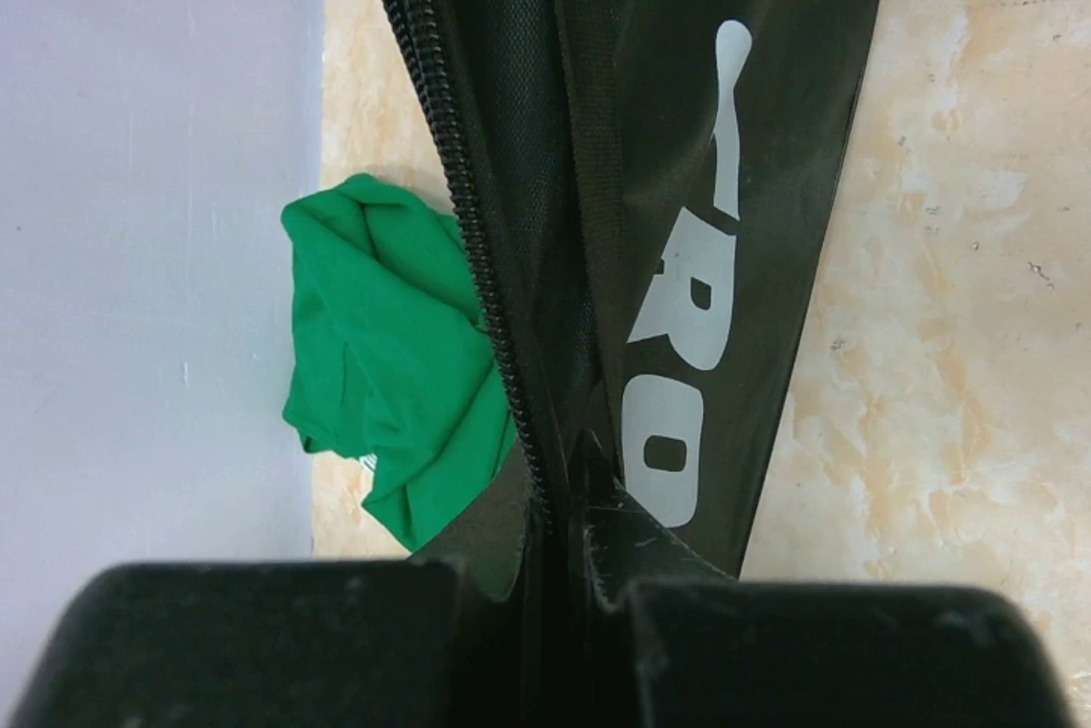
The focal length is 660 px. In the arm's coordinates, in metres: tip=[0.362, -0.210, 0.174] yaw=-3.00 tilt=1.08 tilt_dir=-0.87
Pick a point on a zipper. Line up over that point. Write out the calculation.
Zipper: at (440, 109)
Spot straight below the gripper: (835, 405)
Gap right in the picture ≈ 0.033 m, after correcting for the viewing angle (in raw pixels, the point is left of the landing spot)
Gap up in the picture ≈ 0.054 m
Picture right, in the arm's axes = (cos(yaw), sin(yaw)) = (cos(-3.00), sin(-3.00)) = (-0.990, -0.141)
Picture up, in the arm's axes = (-sin(yaw), cos(yaw)) = (0.141, -0.990)
Move = gap right * picture right + gap up * picture up = 0.033 * (-0.990, -0.141) + 0.054 * (0.141, -0.990) = (-0.025, -0.058) m
Goal = tip + move = (0.362, -0.210) + (-0.025, -0.058) = (0.337, -0.268) m
Length of the move = sqrt((-0.025)^2 + (-0.058)^2) = 0.063 m
Lined up already (within 0.02 m)? 0.063 >= 0.02, so no
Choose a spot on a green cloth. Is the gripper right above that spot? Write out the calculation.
Green cloth: at (396, 398)
Spot straight below the gripper: (835, 405)
Gap right in the picture ≈ -0.242 m
Gap up in the picture ≈ -0.007 m
Picture right, in the arm's axes = (cos(yaw), sin(yaw)) = (cos(-3.00), sin(-3.00)) = (-0.990, -0.141)
Picture up, in the arm's axes = (-sin(yaw), cos(yaw)) = (0.141, -0.990)
Move = gap right * picture right + gap up * picture up = -0.242 * (-0.990, -0.141) + (-0.007) * (0.141, -0.990) = (0.239, 0.041) m
Goal = tip + move = (0.362, -0.210) + (0.239, 0.041) = (0.601, -0.169) m
Length of the move = sqrt(0.239^2 + 0.041^2) = 0.242 m
Lined up (within 0.02 m)? 0.242 >= 0.02, so no
